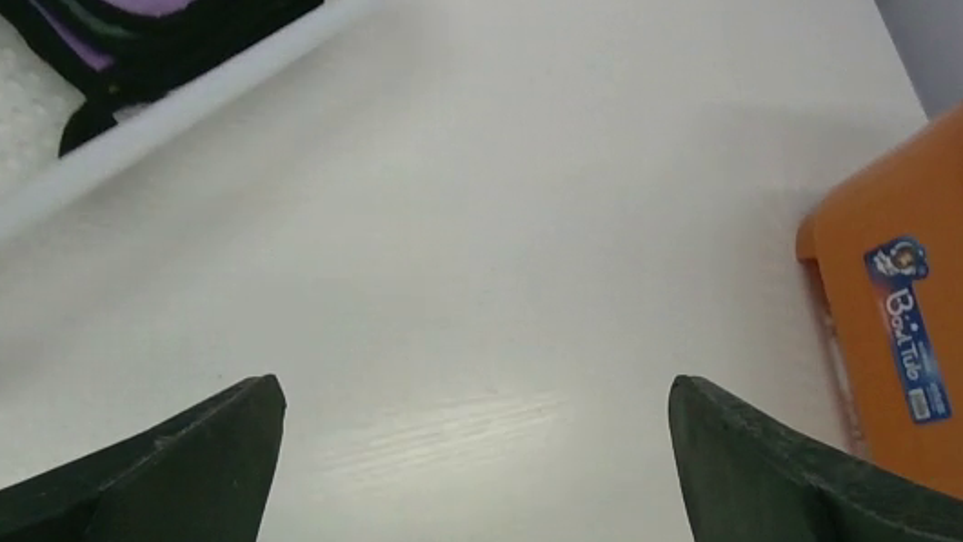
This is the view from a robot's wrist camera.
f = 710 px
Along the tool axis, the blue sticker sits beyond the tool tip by 8 inches.
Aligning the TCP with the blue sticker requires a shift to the right.
